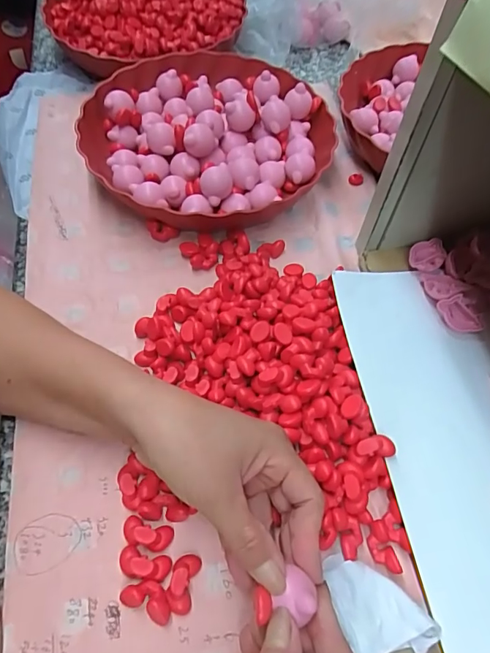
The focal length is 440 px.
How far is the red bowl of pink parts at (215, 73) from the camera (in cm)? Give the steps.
Edges: (76, 141), (337, 141)
Physical size: about 26.2 cm
Size in pixels = 337 - 76 = 261 px
Distance from the camera = focal length * physical size / size in pixels = 440 * 26.2 / 261 = 44.2 cm
